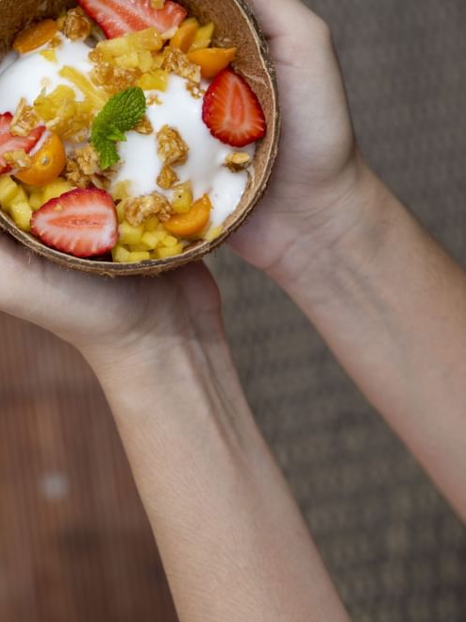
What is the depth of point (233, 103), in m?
0.797
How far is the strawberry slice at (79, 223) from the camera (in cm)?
77.1
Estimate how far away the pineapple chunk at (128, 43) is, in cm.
79.6
